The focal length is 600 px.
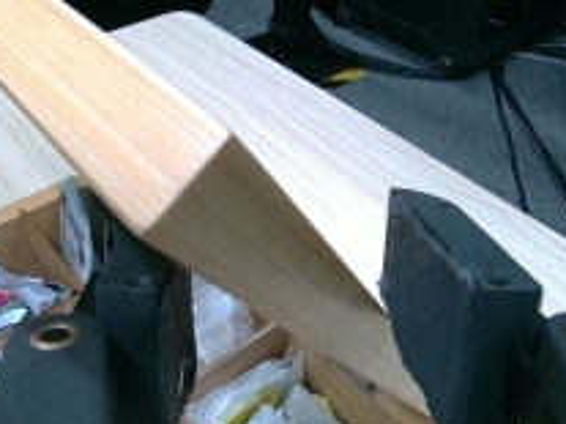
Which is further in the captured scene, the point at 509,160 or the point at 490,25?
the point at 490,25

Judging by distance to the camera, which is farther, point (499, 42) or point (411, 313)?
point (499, 42)

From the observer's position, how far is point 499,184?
1.449 m

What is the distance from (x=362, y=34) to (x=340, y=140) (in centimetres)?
144.7

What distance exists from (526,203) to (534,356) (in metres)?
1.440

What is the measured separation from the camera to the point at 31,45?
0.071 meters

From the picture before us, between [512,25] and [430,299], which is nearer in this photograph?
[430,299]

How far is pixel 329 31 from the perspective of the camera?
1868 mm

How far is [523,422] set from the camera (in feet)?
0.236

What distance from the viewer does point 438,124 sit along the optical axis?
1608mm

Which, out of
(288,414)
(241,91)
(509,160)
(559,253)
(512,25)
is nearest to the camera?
(288,414)

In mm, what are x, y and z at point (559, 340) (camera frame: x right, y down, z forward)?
(30, 14, 67)

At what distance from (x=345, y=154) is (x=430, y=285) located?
412 millimetres

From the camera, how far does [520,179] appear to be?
147.0 cm

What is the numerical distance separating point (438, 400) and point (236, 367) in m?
0.196

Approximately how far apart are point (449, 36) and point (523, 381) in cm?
177.8

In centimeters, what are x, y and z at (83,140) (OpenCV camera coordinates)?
(-2.1, -0.8, 6.2)

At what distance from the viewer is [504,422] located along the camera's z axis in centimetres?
7.6

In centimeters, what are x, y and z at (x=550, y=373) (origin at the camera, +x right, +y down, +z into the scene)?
(2.8, 1.7, 6.6)

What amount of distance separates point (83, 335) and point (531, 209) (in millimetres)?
1456

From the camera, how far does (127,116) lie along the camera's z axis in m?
0.061

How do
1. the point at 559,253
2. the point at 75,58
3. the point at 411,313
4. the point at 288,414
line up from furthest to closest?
the point at 559,253 → the point at 288,414 → the point at 411,313 → the point at 75,58

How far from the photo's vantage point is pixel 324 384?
0.911ft
